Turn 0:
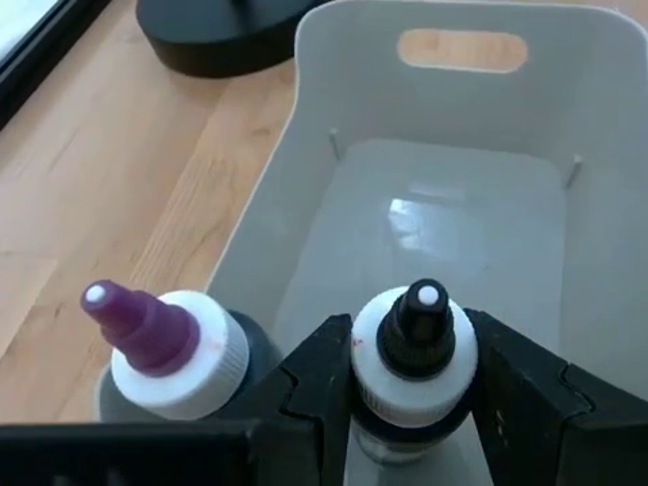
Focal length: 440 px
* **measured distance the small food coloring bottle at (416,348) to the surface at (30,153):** 27.6cm
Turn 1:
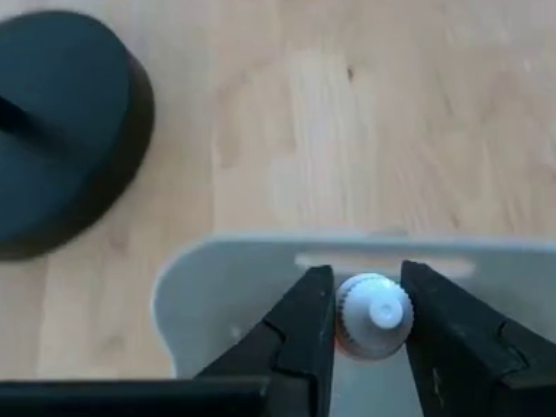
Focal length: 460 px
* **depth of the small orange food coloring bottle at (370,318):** 8.9cm
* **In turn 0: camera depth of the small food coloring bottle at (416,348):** 7.9cm
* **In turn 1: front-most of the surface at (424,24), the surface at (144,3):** The surface at (424,24)
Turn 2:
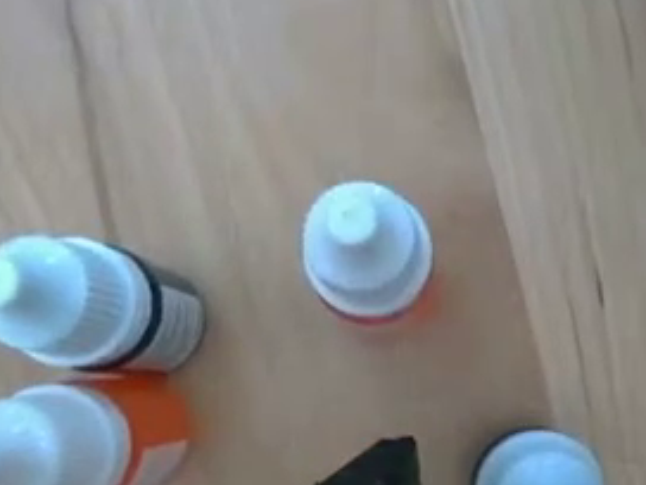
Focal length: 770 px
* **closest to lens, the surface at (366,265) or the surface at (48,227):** The surface at (366,265)
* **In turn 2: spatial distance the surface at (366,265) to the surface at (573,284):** 5.4cm
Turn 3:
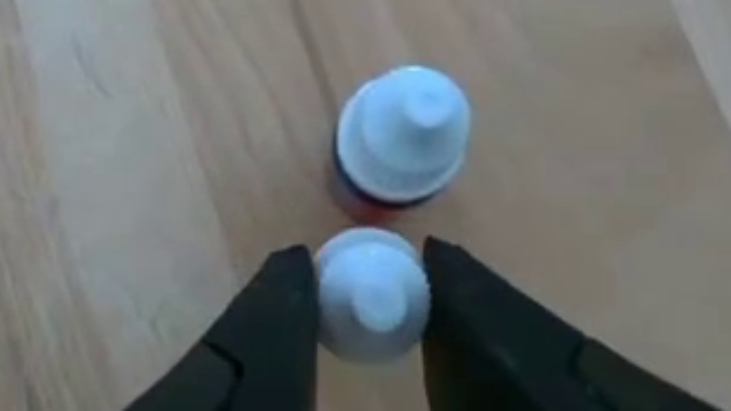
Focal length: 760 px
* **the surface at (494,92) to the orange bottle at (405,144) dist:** 5.4cm
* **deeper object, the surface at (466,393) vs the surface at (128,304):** The surface at (128,304)
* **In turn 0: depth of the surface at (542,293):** 16.9cm
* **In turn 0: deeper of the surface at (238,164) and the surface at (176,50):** The surface at (176,50)
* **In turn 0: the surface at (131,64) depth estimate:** 29.3cm
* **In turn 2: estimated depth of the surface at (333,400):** 13.6cm
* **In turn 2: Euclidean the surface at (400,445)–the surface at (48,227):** 8.2cm
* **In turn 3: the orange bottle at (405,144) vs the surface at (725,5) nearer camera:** The orange bottle at (405,144)
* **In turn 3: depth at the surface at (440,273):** 9.8cm
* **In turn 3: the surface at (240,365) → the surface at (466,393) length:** 2.6cm
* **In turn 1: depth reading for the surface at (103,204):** 24.8cm
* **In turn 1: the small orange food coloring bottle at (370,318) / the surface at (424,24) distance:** 20.1cm
